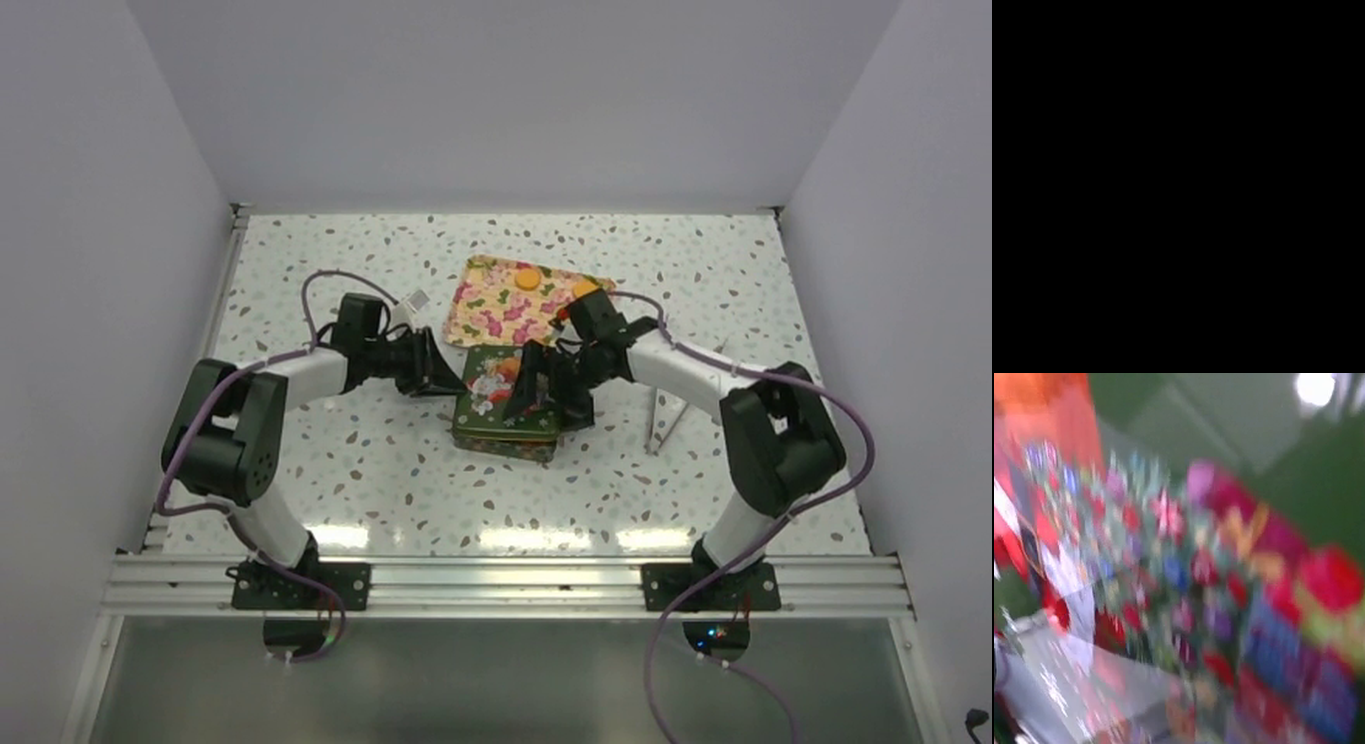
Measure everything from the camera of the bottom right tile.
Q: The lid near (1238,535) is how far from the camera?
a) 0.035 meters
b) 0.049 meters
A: b
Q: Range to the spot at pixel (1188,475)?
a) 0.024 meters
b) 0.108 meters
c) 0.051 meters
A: c
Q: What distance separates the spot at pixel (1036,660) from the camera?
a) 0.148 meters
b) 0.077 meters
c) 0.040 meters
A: a
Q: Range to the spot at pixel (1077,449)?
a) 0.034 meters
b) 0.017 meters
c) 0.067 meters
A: c
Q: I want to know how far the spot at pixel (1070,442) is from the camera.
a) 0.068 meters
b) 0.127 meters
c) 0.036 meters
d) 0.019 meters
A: a
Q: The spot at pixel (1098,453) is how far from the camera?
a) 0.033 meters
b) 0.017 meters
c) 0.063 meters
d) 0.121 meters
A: c
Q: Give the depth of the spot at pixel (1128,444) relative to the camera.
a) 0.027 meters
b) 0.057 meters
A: b
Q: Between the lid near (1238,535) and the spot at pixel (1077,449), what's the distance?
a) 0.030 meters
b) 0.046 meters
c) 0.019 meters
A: a
